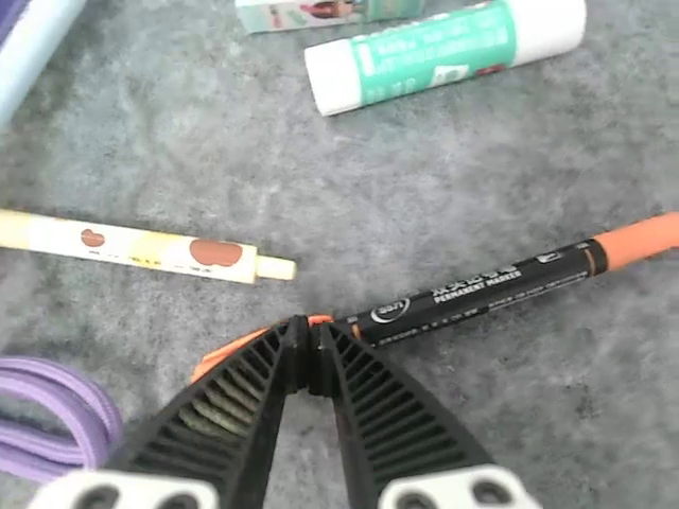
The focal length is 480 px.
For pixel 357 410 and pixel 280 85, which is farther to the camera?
pixel 280 85

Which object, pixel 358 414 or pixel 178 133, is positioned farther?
pixel 178 133

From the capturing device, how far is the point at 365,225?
0.470 ft

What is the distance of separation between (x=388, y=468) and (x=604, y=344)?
82mm

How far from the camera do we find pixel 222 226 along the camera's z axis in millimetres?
145

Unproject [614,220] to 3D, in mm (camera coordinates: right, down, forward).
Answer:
(77, -10, 139)

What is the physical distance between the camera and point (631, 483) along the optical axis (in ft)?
0.403

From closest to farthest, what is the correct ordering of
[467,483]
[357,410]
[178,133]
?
[467,483] < [357,410] < [178,133]

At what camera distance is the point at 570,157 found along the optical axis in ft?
0.475

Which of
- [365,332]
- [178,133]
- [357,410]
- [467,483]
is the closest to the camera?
[467,483]

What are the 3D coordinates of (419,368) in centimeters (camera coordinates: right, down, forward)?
(2.0, 3.1, 13.3)

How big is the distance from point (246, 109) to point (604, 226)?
0.115m

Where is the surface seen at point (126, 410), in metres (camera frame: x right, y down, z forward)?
(-0.062, 0.044, 0.135)

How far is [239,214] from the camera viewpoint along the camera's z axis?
0.146 meters

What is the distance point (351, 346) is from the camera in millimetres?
115

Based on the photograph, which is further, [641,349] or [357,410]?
[641,349]

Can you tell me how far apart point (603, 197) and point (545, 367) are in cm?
5.3

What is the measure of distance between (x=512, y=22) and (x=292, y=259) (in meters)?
0.092

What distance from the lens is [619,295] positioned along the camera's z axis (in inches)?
5.29

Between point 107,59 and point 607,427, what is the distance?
0.190 m

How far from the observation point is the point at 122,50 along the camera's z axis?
0.534ft

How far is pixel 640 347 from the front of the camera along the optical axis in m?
0.131
